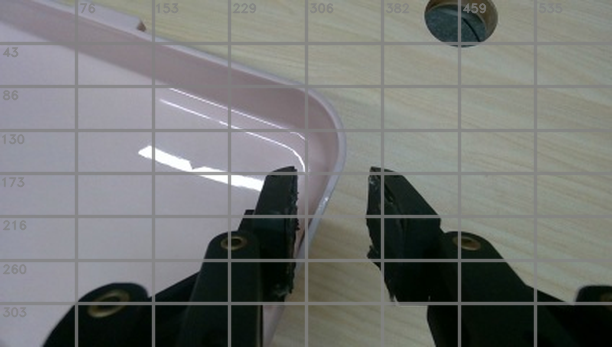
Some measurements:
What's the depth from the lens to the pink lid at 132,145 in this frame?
20.0 cm
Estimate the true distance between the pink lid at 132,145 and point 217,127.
5.6 cm
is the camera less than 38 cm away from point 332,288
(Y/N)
Y
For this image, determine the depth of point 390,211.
8.4 cm
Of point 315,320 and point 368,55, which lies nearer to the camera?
point 315,320
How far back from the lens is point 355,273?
19.2 cm
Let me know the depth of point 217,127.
19.8 cm
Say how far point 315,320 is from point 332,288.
2.1 cm
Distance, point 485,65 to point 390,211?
18.3 cm
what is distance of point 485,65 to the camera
21.2 cm
